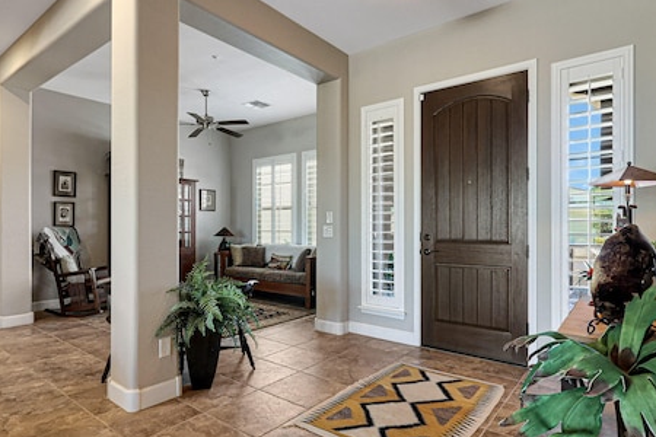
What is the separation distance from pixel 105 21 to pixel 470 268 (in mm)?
3568

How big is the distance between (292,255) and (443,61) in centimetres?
400

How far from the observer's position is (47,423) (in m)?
2.23

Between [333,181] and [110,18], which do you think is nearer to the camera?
[110,18]

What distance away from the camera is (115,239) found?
2596mm

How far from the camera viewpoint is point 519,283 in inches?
137

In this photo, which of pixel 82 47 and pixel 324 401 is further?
pixel 82 47

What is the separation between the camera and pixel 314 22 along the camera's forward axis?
12.5ft

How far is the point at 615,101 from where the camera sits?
3089mm

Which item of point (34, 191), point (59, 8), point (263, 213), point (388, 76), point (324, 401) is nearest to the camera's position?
point (324, 401)

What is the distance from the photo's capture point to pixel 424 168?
395cm

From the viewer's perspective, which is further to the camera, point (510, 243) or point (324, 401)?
point (510, 243)

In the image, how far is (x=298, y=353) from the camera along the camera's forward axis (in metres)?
3.65

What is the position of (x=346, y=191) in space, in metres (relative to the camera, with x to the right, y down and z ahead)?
(0.18, -0.28, 4.42)

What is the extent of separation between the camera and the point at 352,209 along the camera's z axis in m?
4.41

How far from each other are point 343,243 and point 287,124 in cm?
402

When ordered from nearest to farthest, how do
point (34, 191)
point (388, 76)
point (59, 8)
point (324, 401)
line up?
point (324, 401), point (59, 8), point (388, 76), point (34, 191)

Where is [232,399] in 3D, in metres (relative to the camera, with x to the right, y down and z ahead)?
(-0.63, 1.19, 2.63)

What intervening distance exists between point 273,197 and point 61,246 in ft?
12.4

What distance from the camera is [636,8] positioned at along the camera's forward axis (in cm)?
304

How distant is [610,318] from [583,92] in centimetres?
216

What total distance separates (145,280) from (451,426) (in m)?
2.00

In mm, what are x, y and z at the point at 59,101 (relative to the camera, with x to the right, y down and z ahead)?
(-3924, -1706, 5782)
